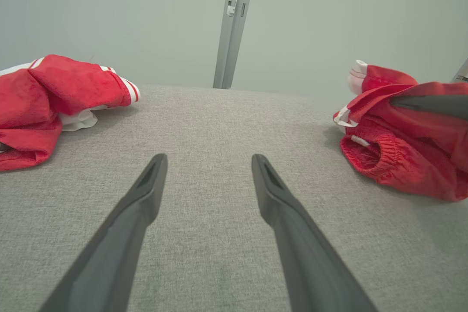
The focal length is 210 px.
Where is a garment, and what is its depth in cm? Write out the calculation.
Location: (402, 147)
Edge pixels: (399, 190), (420, 83)
Size in pixels = √((420 - 399)² + (190 - 83)²) = 109 px
Actual size ≈ 11.1 cm
Distance from the camera = focal length × actual size / size in pixels = 210 × 11.1 / 109 = 21.4 cm
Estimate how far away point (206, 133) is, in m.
0.27
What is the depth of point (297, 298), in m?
0.06
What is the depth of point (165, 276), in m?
0.14
